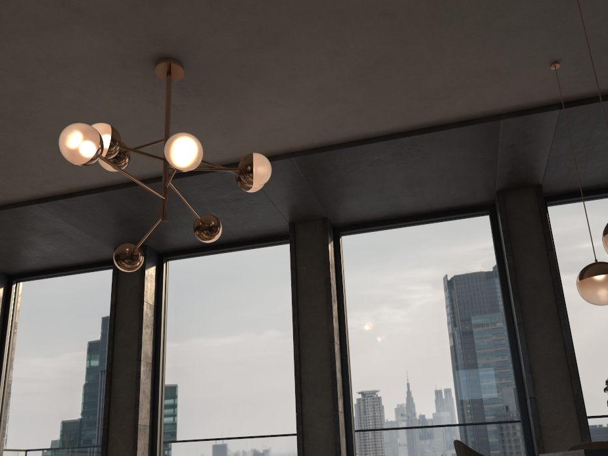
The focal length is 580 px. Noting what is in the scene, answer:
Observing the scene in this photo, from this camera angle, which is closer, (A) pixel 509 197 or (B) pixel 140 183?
(B) pixel 140 183

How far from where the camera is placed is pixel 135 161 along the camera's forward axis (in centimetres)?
455

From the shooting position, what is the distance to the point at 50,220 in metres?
5.34

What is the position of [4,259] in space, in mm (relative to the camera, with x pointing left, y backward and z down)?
(3207, -6199, 342)

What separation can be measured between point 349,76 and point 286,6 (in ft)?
2.29

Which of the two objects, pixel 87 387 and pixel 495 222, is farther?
pixel 87 387

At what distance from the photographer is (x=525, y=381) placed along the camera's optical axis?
4566 mm

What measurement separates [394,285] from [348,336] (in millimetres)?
637

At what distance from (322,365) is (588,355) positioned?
222 centimetres

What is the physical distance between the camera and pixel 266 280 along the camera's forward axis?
228 inches

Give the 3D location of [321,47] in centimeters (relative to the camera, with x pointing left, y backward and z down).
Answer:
(-10, -346, -104)

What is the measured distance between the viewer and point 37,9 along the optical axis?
10.2 feet

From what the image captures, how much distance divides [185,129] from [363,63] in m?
1.36

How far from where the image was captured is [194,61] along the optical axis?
11.6 feet

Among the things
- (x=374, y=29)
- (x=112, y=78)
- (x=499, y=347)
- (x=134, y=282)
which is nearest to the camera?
(x=374, y=29)

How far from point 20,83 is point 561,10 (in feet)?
10.4

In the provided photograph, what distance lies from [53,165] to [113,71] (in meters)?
1.34

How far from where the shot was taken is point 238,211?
210 inches

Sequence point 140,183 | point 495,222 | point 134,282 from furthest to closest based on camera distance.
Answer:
point 134,282
point 495,222
point 140,183

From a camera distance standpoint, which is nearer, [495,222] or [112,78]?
[112,78]

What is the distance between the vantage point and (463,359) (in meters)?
4.99

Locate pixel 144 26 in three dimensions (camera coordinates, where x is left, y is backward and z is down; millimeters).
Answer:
(864, -3249, -1084)

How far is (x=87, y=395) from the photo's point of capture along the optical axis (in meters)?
5.85
